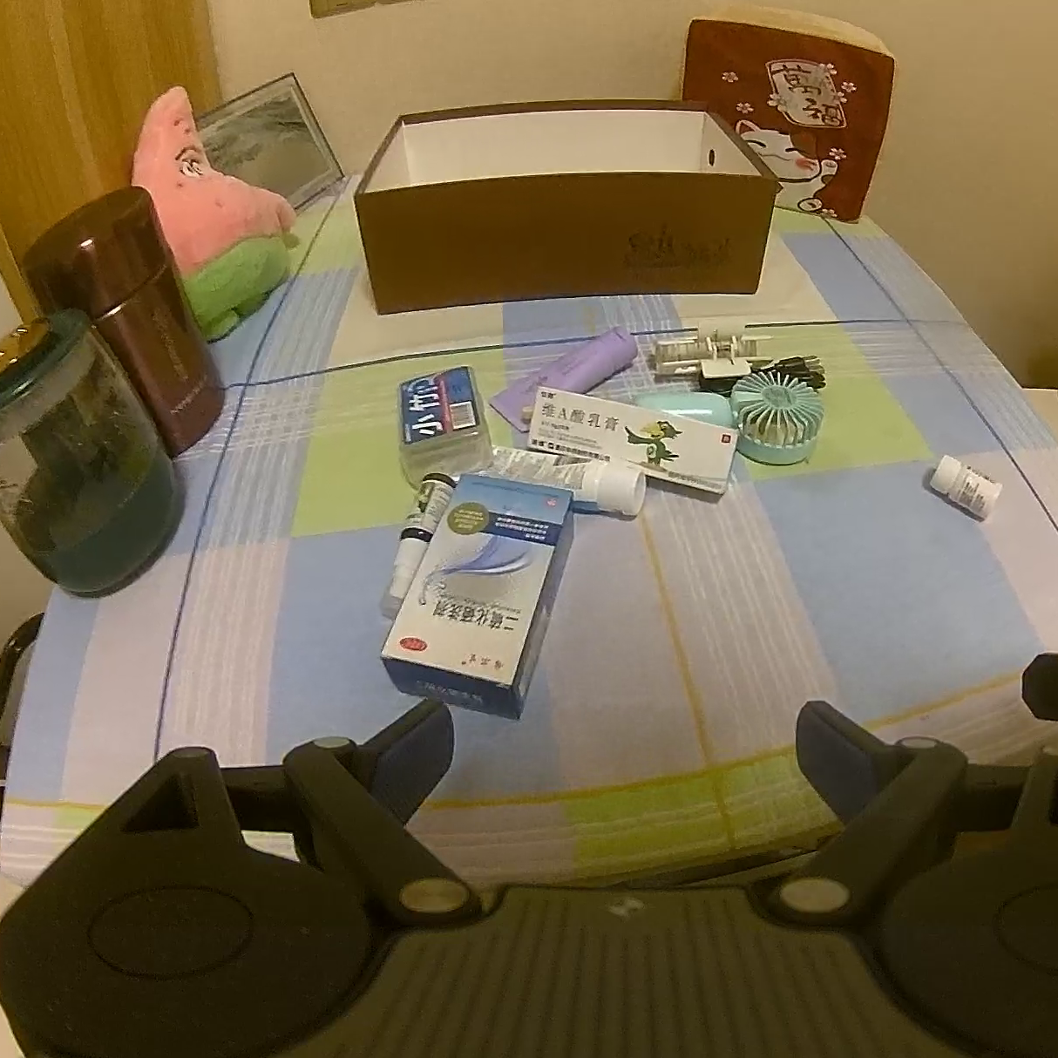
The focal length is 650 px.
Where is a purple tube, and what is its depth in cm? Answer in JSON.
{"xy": [596, 359], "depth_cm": 45.4}
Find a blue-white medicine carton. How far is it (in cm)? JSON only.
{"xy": [465, 638], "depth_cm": 28.7}
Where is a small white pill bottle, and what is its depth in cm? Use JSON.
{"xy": [954, 480], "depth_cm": 39.6}
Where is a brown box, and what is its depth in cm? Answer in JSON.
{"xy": [538, 197], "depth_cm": 44.8}
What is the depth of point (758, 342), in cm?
51.0
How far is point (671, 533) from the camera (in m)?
0.382
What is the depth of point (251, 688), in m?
0.304
